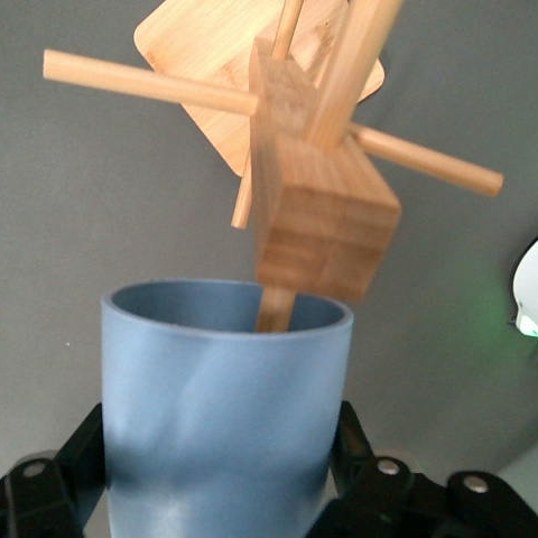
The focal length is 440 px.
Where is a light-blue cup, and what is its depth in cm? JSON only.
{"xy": [221, 409], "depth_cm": 9.9}
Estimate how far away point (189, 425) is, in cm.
10.1
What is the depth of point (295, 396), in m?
0.10
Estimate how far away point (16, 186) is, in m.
0.44
